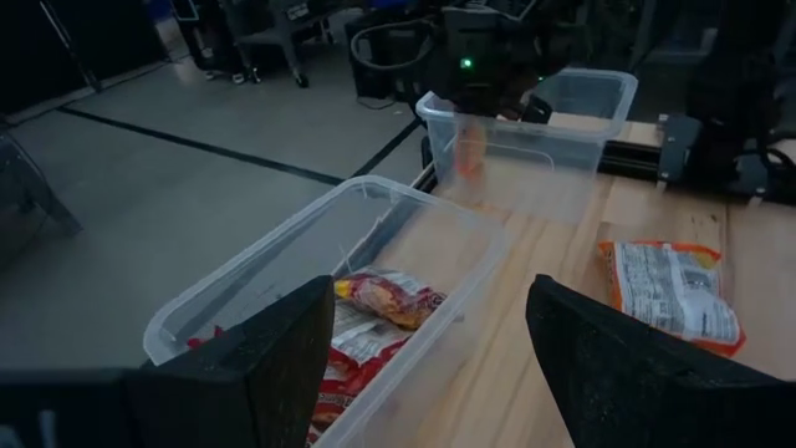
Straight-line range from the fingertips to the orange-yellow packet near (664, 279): 15.7 inches.
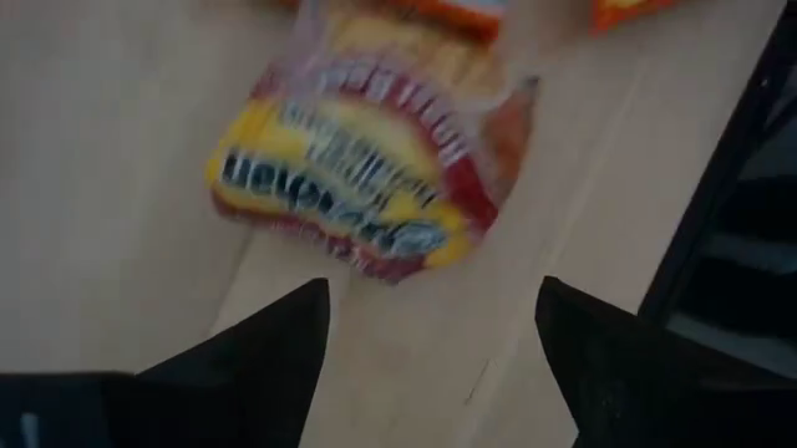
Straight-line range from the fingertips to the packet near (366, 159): 2.1 inches.
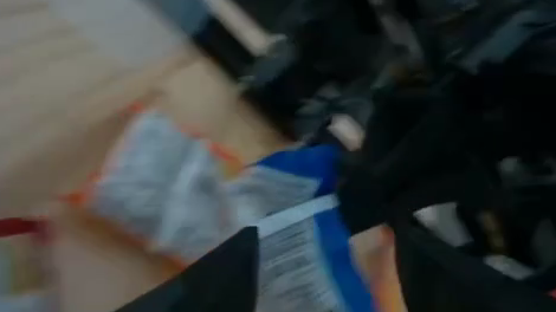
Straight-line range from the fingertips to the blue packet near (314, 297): 2.5 inches.
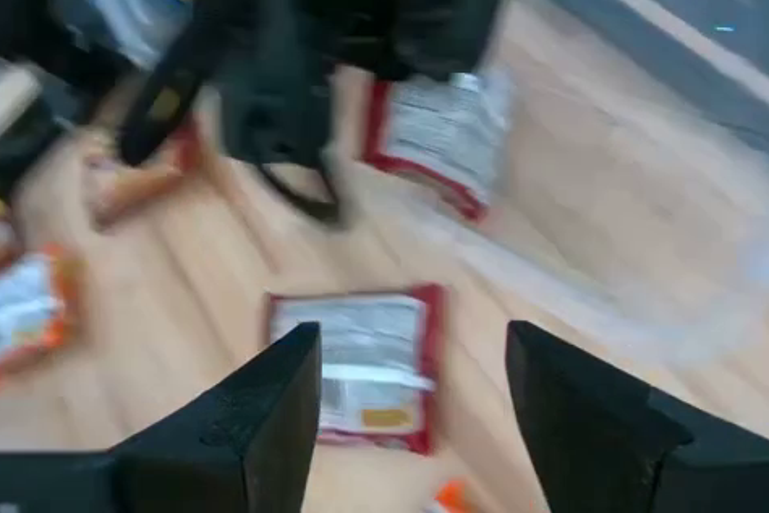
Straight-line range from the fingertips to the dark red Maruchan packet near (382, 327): 10.5 inches.
